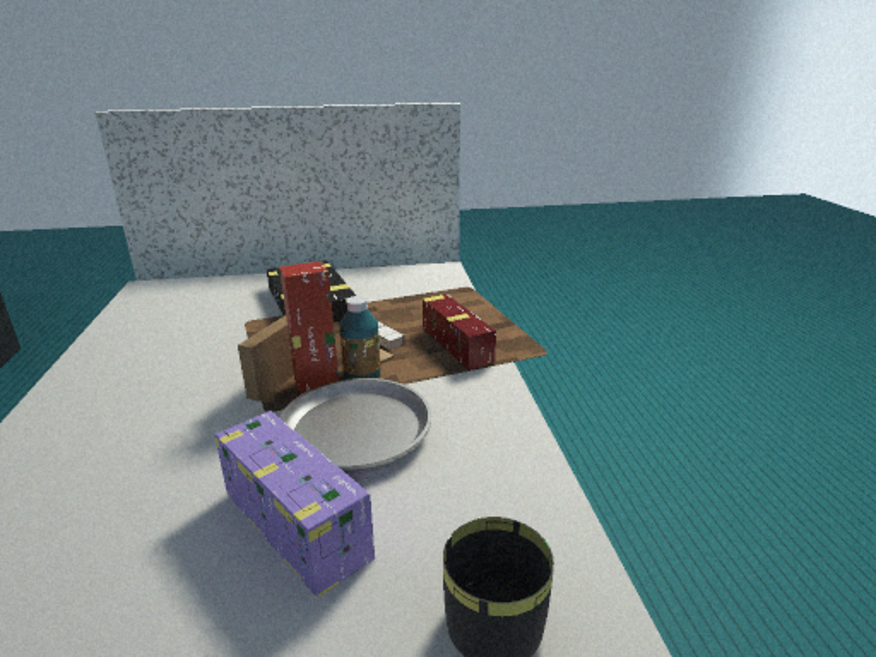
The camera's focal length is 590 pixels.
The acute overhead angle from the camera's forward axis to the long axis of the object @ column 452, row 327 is 26°.
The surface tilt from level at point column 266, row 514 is 90°.
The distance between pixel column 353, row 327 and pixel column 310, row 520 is 37.7 centimetres.
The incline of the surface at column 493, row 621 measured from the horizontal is 89°.
